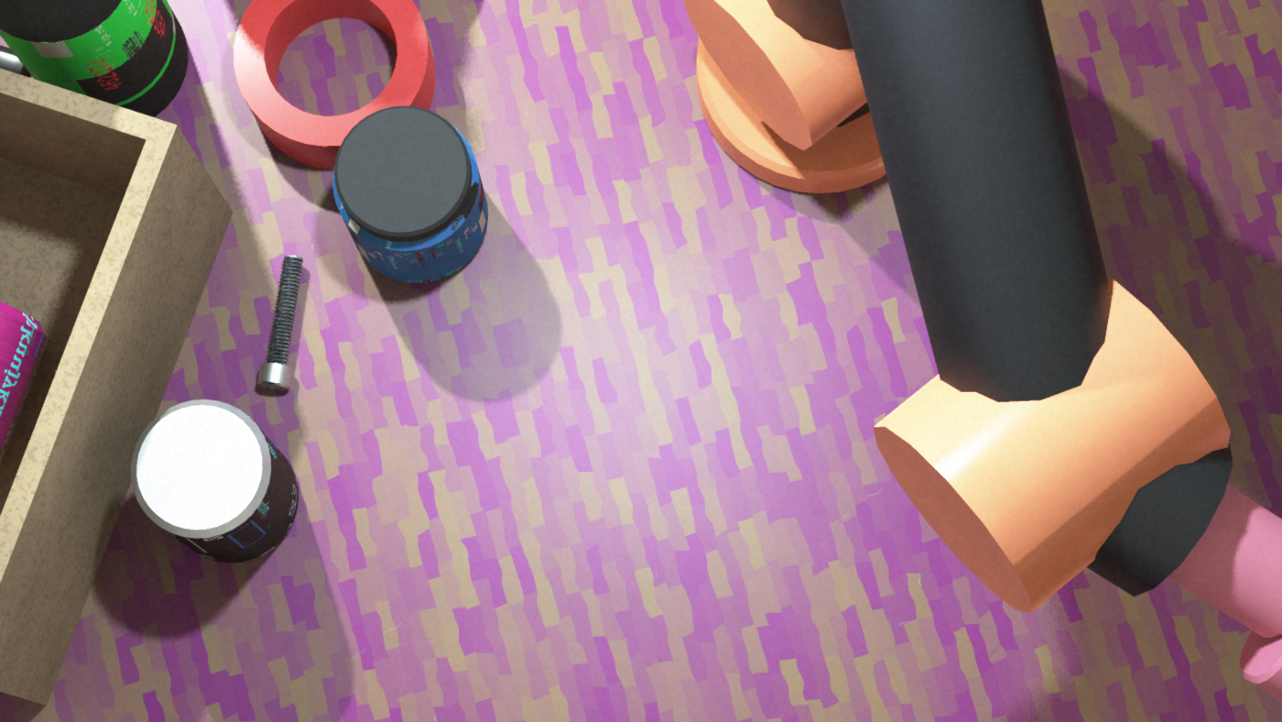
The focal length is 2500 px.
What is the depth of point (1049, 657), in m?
1.398
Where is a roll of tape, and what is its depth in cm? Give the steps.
Location: (272, 40)
Opposite edges: (239, 85), (434, 85)
Span in the image = 434 - 239 = 195 px
Real span ~ 11.1 cm
Depth = focal length * real span / span in the image = 2500 * 11.1 / 195 = 142.3 cm
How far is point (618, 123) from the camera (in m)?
1.465
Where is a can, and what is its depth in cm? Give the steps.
Location: (214, 481)
Opposite edges: (166, 531), (263, 433)
Span in the image = sqrt((263 - 166)**2 + (531 - 433)**2) = 138 px
Real span ~ 7.1 cm
Depth = focal length * real span / span in the image = 2500 * 7.1 / 138 = 128.6 cm
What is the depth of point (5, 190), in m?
1.457
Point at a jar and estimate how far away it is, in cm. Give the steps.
Location: (410, 194)
Opposite edges: (341, 212), (480, 176)
Span in the image = sqrt((480 - 341)**2 + (212 - 176)**2) = 144 px
Real span ~ 7.9 cm
Depth = focal length * real span / span in the image = 2500 * 7.9 / 144 = 137.2 cm
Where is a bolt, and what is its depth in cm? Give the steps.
Location: (282, 327)
Opposite edges: (272, 389), (293, 256)
Span in the image = sqrt((293 - 272)**2 + (389 - 256)**2) = 135 px
Real span ~ 7.9 cm
Depth = focal length * real span / span in the image = 2500 * 7.9 / 135 = 146.3 cm
